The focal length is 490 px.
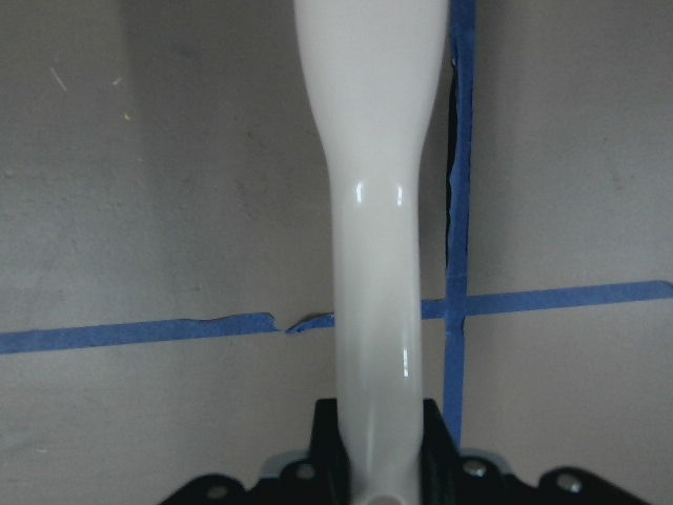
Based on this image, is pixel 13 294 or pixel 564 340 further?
pixel 564 340

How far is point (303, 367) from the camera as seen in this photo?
0.751 ft

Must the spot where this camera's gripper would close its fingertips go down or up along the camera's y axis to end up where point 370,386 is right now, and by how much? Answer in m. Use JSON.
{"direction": "up", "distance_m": 0.024}

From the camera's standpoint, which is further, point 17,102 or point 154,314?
point 154,314

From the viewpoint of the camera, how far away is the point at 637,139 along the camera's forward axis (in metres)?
0.211

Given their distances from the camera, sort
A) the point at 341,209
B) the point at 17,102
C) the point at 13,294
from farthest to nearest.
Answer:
the point at 13,294 → the point at 17,102 → the point at 341,209

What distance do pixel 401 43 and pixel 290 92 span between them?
0.082m

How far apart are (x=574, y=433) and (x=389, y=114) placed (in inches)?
8.58

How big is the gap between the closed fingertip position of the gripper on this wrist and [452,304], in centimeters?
8.5

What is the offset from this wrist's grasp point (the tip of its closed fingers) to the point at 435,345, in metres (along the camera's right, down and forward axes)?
(0.034, -0.014, 0.071)

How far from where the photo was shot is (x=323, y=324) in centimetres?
22.4

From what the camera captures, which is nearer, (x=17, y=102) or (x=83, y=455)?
(x=17, y=102)

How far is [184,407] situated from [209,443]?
0.076ft

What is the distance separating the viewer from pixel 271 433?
9.37 inches

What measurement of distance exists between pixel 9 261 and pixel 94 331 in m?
0.044

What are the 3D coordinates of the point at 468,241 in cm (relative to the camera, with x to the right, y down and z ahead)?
(5.8, -0.6, 21.8)

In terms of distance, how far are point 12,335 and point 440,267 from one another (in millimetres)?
190

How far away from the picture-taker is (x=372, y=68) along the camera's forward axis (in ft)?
0.387

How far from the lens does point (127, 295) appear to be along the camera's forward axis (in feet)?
0.691

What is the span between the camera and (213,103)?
0.627 ft

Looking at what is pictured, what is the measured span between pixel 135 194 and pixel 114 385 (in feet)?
0.295

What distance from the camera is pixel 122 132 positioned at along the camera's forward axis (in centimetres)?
19.1

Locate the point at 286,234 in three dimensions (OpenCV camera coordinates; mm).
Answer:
(-22, -9, 209)

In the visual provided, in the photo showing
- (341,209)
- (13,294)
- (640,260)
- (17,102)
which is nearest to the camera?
(341,209)

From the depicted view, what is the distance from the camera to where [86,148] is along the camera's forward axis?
19.2 centimetres

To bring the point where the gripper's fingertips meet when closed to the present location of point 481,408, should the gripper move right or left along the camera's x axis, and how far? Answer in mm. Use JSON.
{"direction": "right", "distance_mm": 60}

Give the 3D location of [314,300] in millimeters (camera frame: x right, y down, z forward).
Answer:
(-10, 21, 220)
